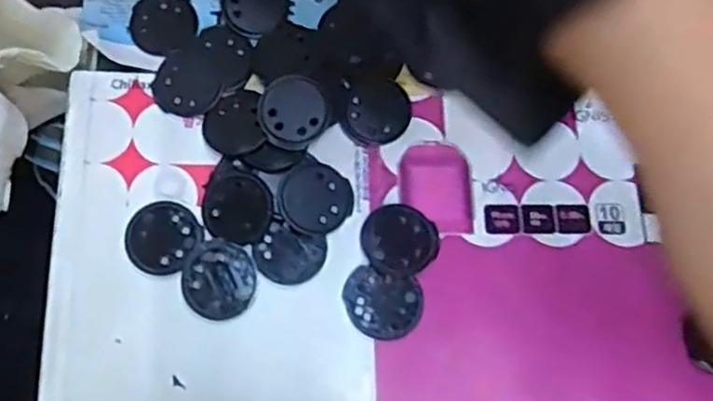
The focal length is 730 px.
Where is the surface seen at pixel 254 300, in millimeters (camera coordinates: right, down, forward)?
(-40, 39, 286)

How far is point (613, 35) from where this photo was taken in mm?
175

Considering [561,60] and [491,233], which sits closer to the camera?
[561,60]

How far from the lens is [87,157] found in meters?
0.295

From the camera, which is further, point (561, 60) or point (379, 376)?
point (379, 376)

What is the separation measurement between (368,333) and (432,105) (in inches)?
3.96

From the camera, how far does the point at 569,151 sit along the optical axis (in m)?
0.316

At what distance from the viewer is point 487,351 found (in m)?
0.290

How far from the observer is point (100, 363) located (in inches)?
10.88

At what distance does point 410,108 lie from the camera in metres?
0.316

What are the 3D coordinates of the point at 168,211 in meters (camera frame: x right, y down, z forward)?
(-0.076, 0.005, 0.292)

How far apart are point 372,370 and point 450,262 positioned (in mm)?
53

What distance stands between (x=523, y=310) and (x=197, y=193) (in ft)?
0.454

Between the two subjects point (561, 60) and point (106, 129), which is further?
point (106, 129)

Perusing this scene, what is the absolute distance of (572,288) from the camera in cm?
30.1

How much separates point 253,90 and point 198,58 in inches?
1.15

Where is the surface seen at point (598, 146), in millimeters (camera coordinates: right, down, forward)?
(102, -23, 319)

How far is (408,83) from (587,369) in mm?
135

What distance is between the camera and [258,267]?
0.951 feet

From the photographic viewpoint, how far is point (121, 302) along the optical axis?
28.3 centimetres

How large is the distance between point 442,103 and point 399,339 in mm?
101
